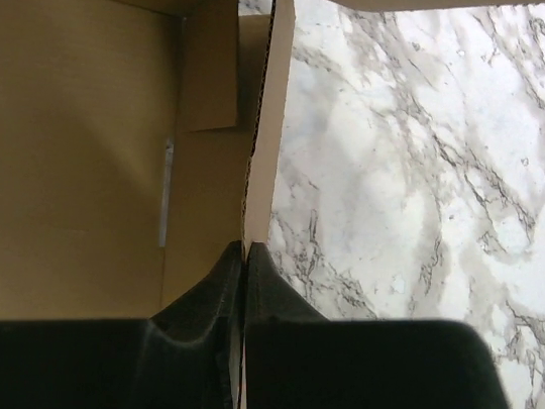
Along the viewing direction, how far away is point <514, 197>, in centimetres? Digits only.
31.4
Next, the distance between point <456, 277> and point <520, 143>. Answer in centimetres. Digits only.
11.8
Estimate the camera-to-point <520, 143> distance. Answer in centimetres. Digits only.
31.2
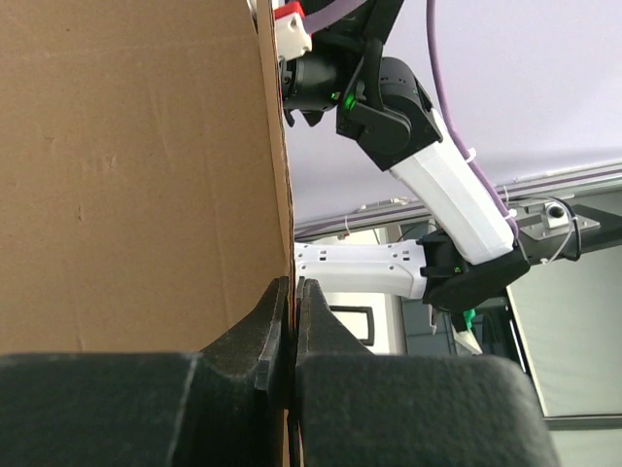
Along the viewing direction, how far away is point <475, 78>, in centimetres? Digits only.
60.8
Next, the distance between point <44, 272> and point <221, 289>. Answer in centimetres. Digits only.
7.2
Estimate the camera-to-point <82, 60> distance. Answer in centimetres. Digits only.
14.8
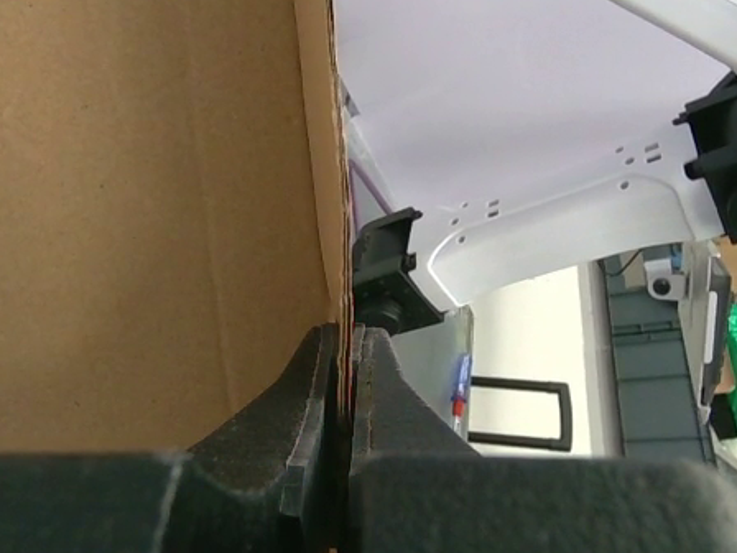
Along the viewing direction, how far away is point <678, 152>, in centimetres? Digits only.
36.6
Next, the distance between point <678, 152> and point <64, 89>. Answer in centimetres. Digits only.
33.3
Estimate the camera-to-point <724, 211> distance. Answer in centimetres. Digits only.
35.4
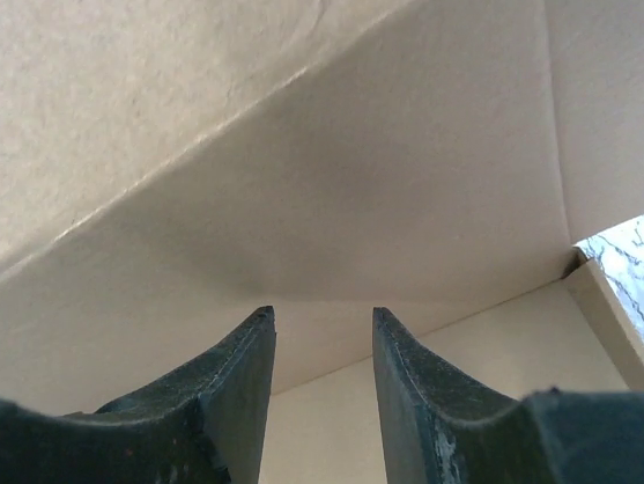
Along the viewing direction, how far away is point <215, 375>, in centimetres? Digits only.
8.8
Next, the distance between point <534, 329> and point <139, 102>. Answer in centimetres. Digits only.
24.7
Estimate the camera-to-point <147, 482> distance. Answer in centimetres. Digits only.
5.5
